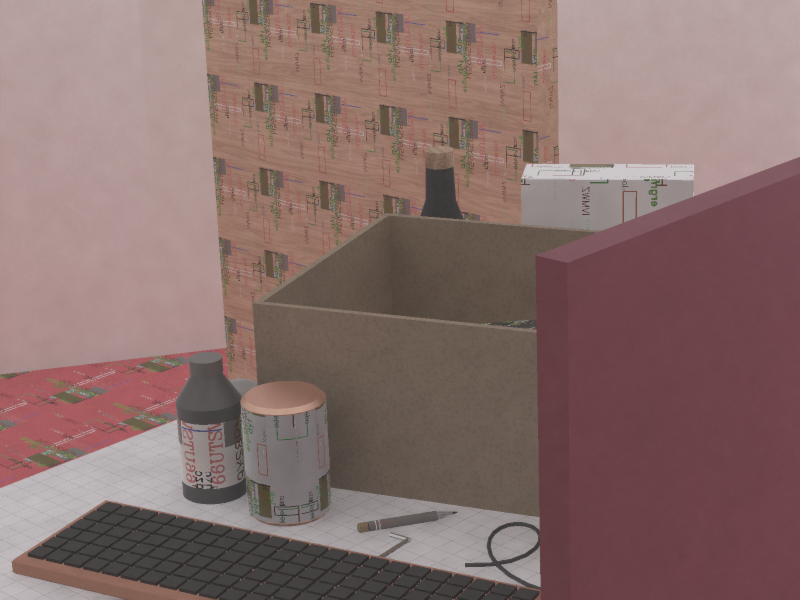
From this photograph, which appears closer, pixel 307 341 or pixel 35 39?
pixel 307 341

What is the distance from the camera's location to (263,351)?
1692 mm

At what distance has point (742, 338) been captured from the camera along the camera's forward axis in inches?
41.00

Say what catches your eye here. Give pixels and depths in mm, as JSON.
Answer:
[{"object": "hex key", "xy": [398, 545], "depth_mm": 1584}]

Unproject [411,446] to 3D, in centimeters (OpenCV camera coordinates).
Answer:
(1.0, 12.9, 166.2)

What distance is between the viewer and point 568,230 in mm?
1860

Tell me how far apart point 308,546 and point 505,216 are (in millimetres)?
1827

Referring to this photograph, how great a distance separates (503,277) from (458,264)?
49 mm

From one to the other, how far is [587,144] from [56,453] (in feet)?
4.81

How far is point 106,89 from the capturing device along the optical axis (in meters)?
4.14

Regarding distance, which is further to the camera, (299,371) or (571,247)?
(299,371)

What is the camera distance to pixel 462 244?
191.0 centimetres

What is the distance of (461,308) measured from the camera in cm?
193.3

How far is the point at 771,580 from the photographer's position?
3.668ft

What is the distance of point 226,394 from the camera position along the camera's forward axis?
1666 mm

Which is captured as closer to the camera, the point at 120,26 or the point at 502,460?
the point at 502,460

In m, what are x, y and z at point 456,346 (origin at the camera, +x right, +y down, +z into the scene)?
(0.048, 0.040, 1.614)

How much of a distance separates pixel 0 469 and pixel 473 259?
2.08 metres
